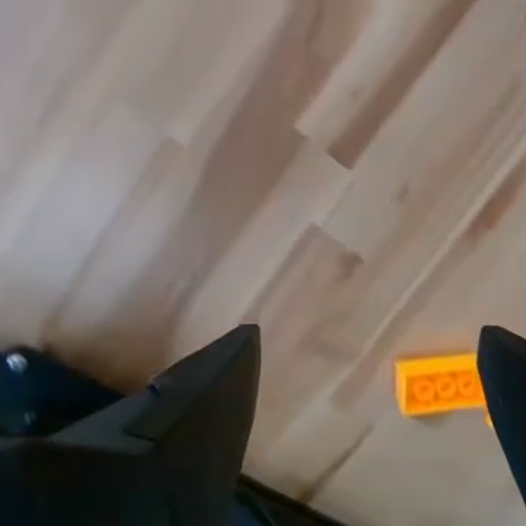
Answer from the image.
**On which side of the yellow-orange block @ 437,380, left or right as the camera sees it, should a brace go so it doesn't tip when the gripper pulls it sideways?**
left

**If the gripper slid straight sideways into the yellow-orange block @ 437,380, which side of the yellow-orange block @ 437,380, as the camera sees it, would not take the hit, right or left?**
right

